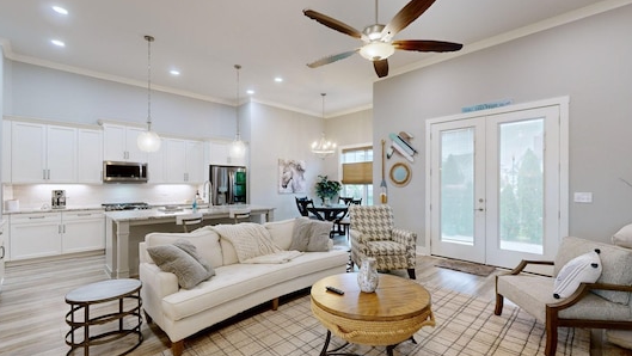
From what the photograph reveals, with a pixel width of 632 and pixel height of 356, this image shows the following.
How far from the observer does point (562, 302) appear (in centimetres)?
218

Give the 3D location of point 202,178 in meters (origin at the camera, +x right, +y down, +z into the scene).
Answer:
(-2.69, 0.02, 7.13)

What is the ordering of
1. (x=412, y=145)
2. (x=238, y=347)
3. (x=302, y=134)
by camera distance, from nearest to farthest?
(x=238, y=347), (x=412, y=145), (x=302, y=134)

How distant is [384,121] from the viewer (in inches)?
228

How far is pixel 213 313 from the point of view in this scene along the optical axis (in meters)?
2.60

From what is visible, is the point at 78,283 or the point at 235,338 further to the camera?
the point at 78,283

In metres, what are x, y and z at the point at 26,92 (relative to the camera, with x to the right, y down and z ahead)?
(-5.09, -1.50, 5.42)

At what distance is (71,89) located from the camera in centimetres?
580

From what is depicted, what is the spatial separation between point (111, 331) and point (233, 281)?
1.17m

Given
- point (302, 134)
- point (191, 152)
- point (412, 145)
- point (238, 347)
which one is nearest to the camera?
point (238, 347)

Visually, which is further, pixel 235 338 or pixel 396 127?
pixel 396 127

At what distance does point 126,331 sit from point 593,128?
5.63 meters

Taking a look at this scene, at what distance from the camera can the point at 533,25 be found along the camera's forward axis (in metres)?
4.02

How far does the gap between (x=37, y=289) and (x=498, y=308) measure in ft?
18.1

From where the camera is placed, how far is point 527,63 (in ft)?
13.5

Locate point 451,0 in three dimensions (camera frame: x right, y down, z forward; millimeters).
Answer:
(1638, -2138, 3514)

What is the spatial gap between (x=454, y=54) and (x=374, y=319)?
15.0 ft

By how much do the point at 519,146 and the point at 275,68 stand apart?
173 inches

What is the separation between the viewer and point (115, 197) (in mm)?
6192

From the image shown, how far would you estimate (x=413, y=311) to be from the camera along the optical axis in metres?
1.98

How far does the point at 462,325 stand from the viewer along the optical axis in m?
2.74

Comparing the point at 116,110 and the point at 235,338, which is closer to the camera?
the point at 235,338

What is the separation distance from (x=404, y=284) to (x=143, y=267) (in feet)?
8.02
